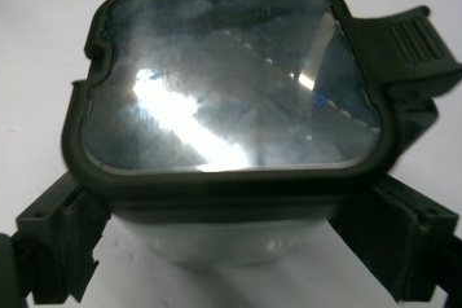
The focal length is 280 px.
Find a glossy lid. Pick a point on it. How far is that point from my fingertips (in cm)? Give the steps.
Where the fingertips would meet: pixel (214, 168), depth ≈ 11.2 cm
Glossy lid: pixel (276, 99), depth ≈ 6.7 cm
Forward = object depth − fingertip depth = 6.7 − 11.2 = -4.5 cm
Right of the fingertips ≈ 1.1 cm
Down from the fingertips ≈ -1.9 cm
Distance = √(forward² + right² + down²) = √((-4.5)² + 1.1² + (-1.9)²) = 5.0 cm
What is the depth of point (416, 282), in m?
0.065
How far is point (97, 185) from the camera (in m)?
0.057
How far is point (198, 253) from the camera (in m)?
0.129
